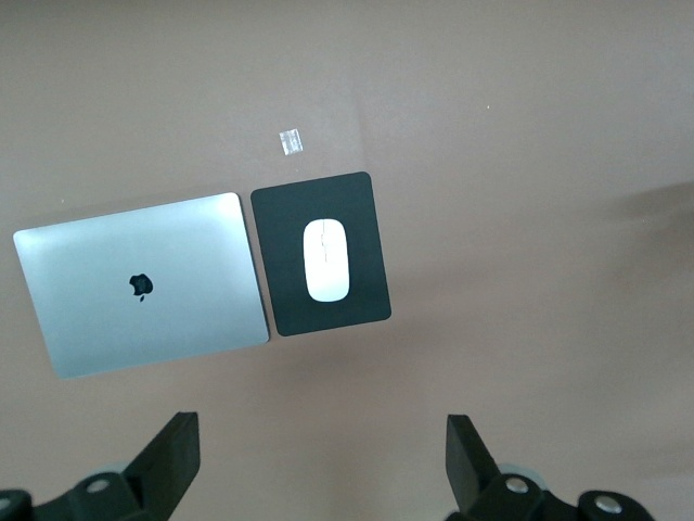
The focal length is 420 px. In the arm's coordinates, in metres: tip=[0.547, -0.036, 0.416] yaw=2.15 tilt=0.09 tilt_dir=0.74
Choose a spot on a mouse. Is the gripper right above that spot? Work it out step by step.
Mouse: pixel (326, 263)
Where the gripper would land: (338, 256)
Offset right in the picture ≈ -0.015 m
Offset up in the picture ≈ -0.009 m
Picture right, in the arm's axes = (cos(yaw), sin(yaw)) = (cos(2.15), sin(2.15)) = (-0.547, 0.837)
Picture up, in the arm's axes = (-sin(yaw), cos(yaw)) = (-0.837, -0.547)
Move = offset right × picture right + offset up × picture up = -0.015 × (-0.547, 0.837) + (-0.009) × (-0.837, -0.547) = (0.016, -0.008) m
Target = tip + move = (0.547, -0.036) + (0.016, -0.008) = (0.563, -0.044) m
Distance to move = √(0.016² + (-0.008)²) = 0.018 m
Lined up (within 0.02 m)? 0.018 < 0.02, so yes
